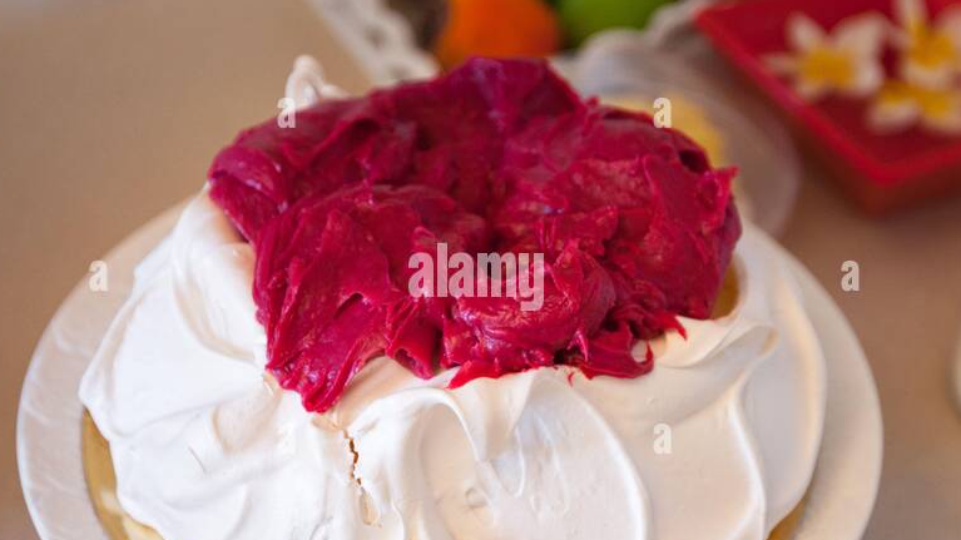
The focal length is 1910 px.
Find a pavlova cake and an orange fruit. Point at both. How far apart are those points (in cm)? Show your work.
Pavlova cake: at (459, 391), depth ≈ 63.7 cm
Orange fruit: at (494, 23), depth ≈ 94.8 cm
Difference across the image ≈ 17.4 cm
Depth difference = 94.8 − 63.7 = 31.1 cm
Total distance = √(difference across the image² + depth difference²) = √(17.4² + 31.1²) = 35.6 cm
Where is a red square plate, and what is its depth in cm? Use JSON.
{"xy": [905, 147], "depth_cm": 91.7}
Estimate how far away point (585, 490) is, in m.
0.65
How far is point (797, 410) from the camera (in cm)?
69.6
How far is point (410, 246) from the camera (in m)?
0.67
